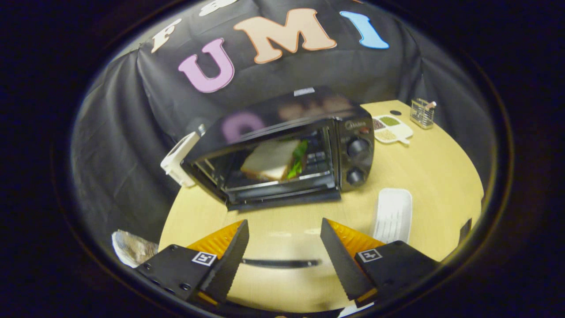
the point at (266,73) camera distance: 494 millimeters
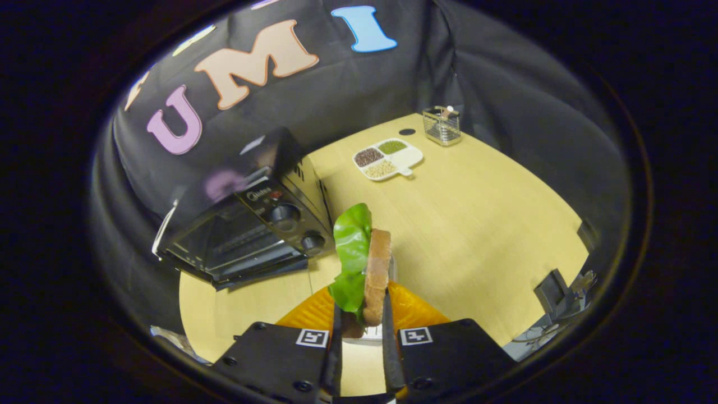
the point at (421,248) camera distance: 279 millimeters
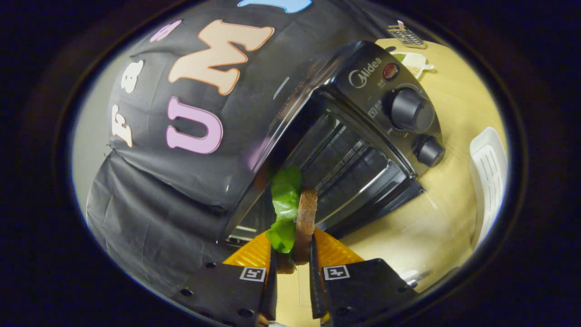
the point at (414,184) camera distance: 148 millimeters
